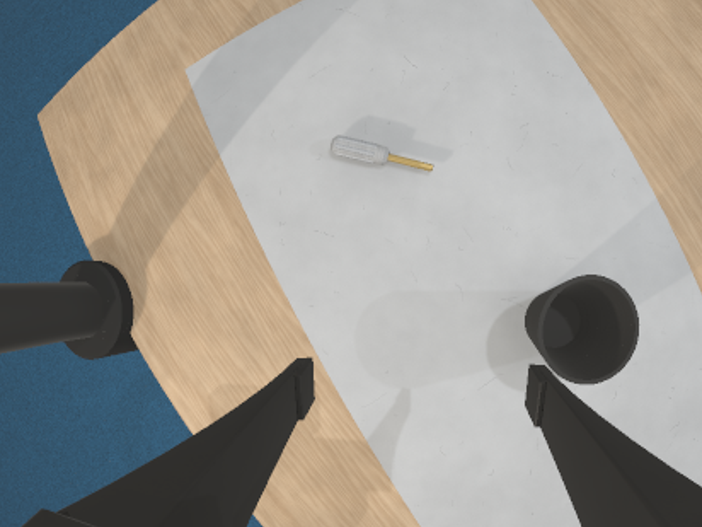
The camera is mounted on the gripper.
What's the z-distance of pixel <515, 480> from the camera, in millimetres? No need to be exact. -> 326 mm
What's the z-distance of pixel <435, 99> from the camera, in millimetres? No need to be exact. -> 352 mm
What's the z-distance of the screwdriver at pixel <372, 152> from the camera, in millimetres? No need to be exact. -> 341 mm
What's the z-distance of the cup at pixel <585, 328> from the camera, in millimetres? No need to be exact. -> 310 mm
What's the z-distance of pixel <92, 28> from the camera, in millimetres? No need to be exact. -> 1530 mm
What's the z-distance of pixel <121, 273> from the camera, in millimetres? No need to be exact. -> 391 mm
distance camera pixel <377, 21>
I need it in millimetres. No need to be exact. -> 364 mm
